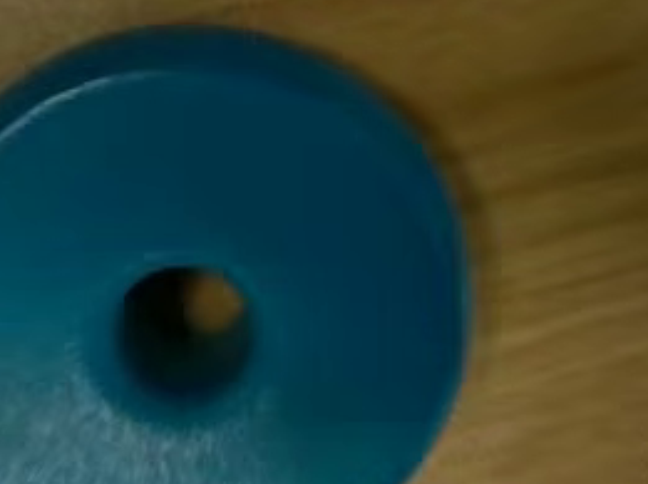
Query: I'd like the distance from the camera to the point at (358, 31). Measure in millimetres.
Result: 121 millimetres
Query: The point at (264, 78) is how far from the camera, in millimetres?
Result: 105 millimetres
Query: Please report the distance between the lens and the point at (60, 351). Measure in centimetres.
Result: 11.2 centimetres
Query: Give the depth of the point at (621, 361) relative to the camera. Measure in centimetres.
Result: 13.8 centimetres
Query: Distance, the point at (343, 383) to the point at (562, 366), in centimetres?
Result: 3.7 centimetres
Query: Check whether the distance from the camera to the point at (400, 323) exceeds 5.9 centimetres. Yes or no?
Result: Yes
